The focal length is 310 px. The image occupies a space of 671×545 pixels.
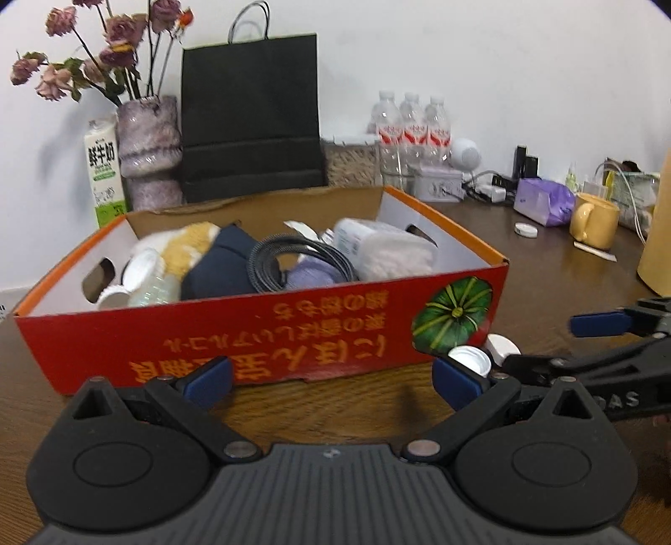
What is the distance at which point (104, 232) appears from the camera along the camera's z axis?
26.3 centimetres

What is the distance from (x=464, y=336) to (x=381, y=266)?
0.084 metres

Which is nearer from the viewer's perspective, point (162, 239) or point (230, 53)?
point (162, 239)

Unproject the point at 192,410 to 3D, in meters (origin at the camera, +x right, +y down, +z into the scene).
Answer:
(-0.038, 0.035, 0.073)

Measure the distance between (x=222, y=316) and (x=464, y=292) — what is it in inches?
5.39

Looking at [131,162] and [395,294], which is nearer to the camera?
[395,294]

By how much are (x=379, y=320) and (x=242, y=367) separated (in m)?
0.082

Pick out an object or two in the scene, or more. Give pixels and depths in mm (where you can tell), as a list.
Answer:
- coiled cable [293, 260]
- caps [469, 359]
- milk carton [102, 172]: 477 mm
- black paper bag [251, 118]: 491 mm

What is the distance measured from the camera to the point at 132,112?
421 mm

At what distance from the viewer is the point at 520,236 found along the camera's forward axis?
43.3 centimetres

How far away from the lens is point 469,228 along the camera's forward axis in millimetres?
451

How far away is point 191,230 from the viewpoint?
276 mm

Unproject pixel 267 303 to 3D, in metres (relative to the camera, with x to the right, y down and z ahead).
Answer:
(-0.032, 0.011, 0.150)

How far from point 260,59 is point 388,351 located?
0.532 m

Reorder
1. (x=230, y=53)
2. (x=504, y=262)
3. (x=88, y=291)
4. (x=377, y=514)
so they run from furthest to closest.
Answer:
(x=230, y=53) > (x=88, y=291) > (x=504, y=262) > (x=377, y=514)

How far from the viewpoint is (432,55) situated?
22.37 inches

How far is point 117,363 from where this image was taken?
0.489 feet

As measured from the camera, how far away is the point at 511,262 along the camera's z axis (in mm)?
347
